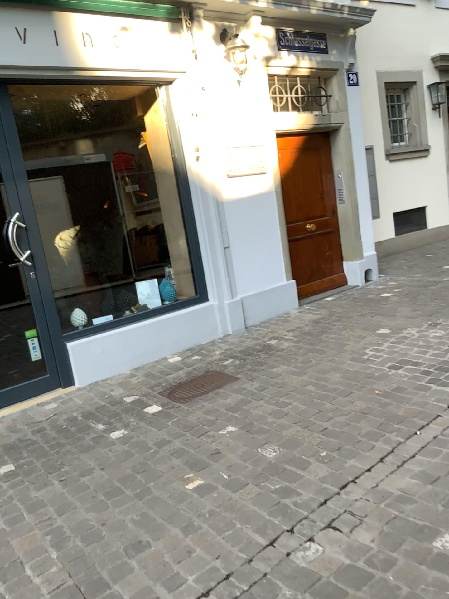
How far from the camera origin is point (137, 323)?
168 inches

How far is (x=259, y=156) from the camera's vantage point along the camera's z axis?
4.91 meters

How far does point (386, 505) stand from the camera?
1968mm

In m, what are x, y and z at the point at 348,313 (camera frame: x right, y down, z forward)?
(1.16, 0.19, 4.62)

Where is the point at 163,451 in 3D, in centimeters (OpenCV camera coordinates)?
(-32, 85, 269)

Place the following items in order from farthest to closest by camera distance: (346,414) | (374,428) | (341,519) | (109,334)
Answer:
1. (109,334)
2. (346,414)
3. (374,428)
4. (341,519)

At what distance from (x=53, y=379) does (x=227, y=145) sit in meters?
2.58

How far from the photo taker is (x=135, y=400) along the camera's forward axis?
11.3ft

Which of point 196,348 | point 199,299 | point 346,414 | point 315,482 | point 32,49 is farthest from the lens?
point 199,299

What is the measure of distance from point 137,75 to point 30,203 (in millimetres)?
1388

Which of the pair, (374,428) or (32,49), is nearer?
(374,428)

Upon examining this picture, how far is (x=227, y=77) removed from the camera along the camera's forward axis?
181 inches

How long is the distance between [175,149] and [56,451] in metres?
3.02

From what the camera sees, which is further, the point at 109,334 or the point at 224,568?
the point at 109,334

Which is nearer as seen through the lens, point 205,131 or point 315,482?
point 315,482

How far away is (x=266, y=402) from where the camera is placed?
3.10 m

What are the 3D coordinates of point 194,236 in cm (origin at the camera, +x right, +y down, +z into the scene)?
(-28, -53, 472)

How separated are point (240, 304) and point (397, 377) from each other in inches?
76.6

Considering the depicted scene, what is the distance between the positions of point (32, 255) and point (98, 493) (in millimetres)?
2065

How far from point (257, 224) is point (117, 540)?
136 inches

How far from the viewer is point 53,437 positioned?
3.05 meters

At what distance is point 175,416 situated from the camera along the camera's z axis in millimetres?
3105

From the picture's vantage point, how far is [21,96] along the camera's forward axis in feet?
13.8
